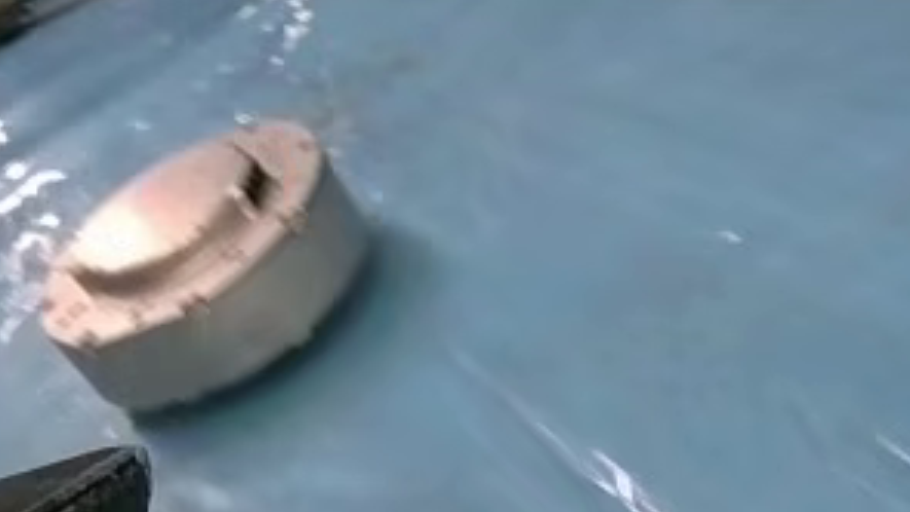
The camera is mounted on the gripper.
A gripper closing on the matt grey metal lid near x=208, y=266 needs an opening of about 8.7 centimeters.
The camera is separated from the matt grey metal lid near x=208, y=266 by 31.7 centimeters.
